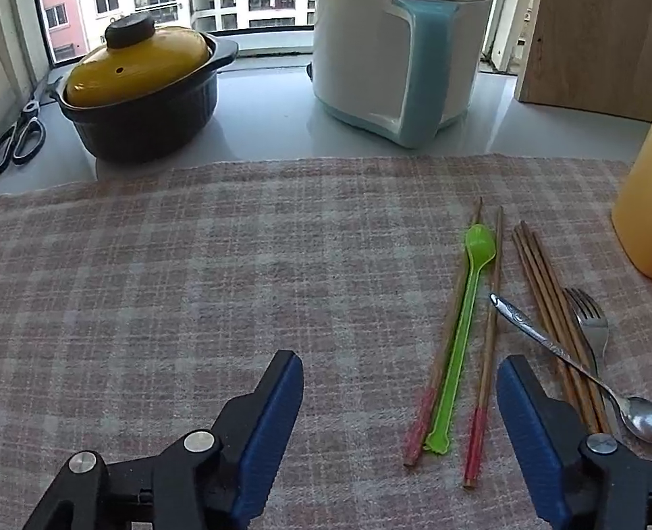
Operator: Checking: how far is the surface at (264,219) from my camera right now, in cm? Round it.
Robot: It's roughly 31 centimetres from the lens.
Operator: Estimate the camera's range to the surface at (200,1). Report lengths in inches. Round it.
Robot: About 18 inches.
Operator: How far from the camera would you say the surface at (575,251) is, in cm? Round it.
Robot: It's roughly 29 centimetres from the lens.
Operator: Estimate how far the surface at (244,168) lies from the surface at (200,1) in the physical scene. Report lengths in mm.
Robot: Best guess: 304 millimetres.
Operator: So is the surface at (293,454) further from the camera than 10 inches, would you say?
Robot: No.
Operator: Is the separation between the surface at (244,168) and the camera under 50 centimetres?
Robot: Yes.
